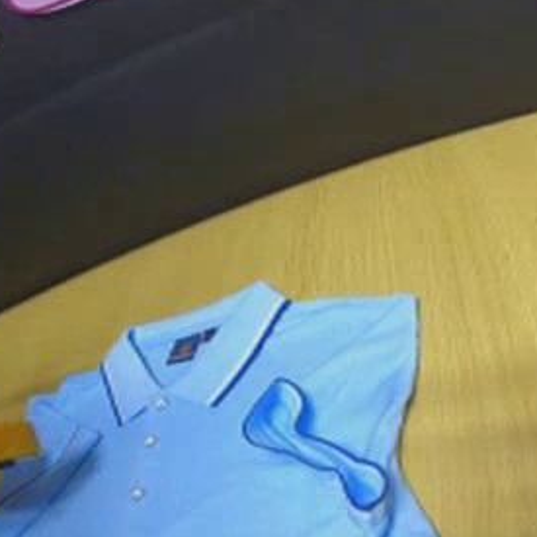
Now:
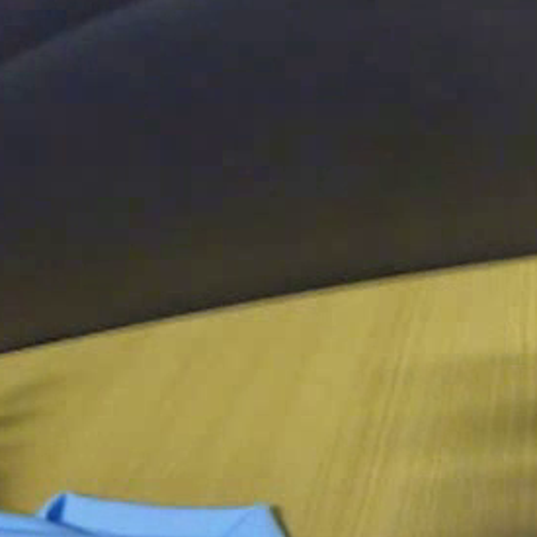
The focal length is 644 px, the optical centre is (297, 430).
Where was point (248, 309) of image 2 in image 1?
[196, 238]
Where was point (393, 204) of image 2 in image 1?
[269, 162]
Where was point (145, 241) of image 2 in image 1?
[131, 204]
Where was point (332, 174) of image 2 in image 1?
[235, 151]
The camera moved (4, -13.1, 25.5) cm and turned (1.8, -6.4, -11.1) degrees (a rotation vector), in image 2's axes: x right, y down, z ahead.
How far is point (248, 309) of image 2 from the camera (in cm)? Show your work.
In image 1: (196, 238)
Lens distortion: too large to triangulate
Depth: about 40.4 cm
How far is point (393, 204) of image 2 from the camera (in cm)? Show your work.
In image 1: (269, 162)
Lens distortion: too large to triangulate
Depth: about 30.5 cm
